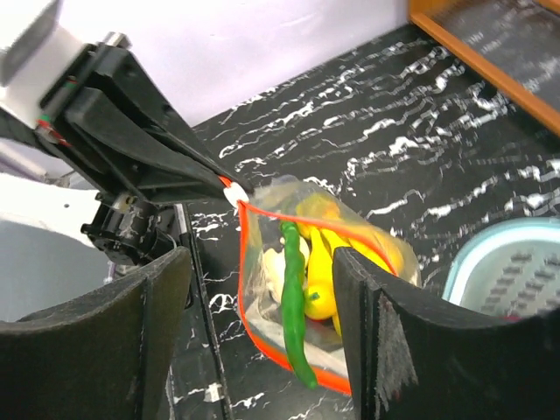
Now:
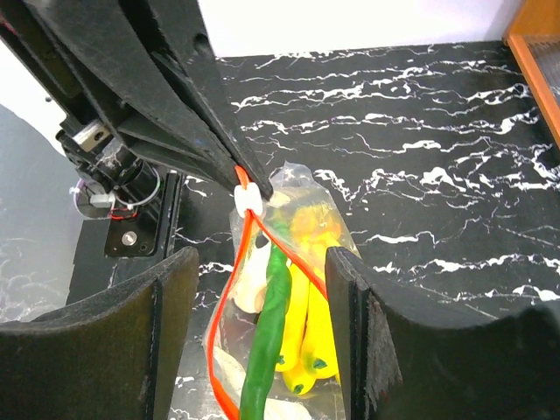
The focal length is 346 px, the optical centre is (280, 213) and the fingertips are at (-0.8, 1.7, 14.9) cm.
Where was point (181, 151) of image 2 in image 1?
[181, 184]
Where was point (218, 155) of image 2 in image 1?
[204, 174]
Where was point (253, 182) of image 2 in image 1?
[234, 182]
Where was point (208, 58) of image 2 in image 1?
[175, 116]
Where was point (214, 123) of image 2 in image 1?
[195, 154]
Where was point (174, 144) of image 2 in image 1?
[175, 181]
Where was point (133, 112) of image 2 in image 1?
[143, 170]
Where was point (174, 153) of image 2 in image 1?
[177, 189]
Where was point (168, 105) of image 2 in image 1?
[162, 153]
